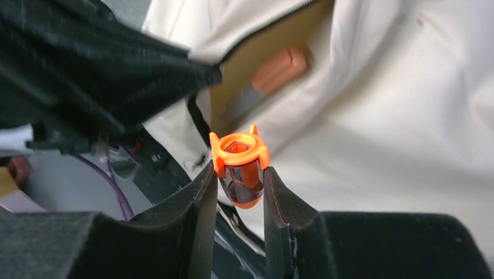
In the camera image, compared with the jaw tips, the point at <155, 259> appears lower.
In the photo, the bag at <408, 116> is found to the right of the gripper.
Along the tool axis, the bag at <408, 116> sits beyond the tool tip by 1.3 inches.
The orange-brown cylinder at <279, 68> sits 3.5 inches from the gripper's fingertips.
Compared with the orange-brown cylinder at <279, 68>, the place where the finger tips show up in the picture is lower.
